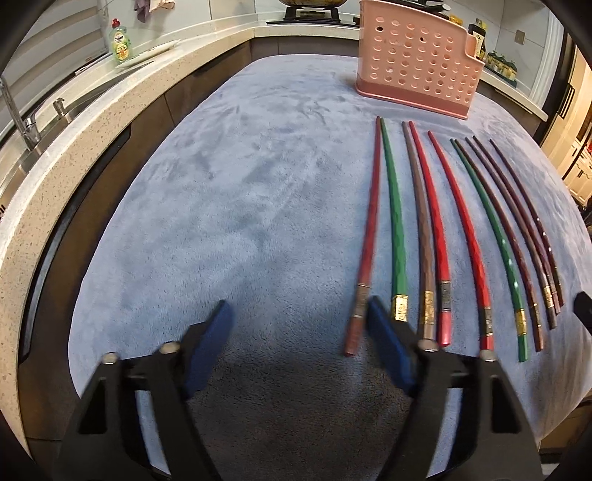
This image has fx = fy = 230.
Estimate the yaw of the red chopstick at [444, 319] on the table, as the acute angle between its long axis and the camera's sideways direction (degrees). 83
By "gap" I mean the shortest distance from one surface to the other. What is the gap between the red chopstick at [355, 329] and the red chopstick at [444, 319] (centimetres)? 2.7
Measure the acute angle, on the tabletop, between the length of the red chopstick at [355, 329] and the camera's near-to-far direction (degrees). 18
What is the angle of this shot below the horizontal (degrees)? 59
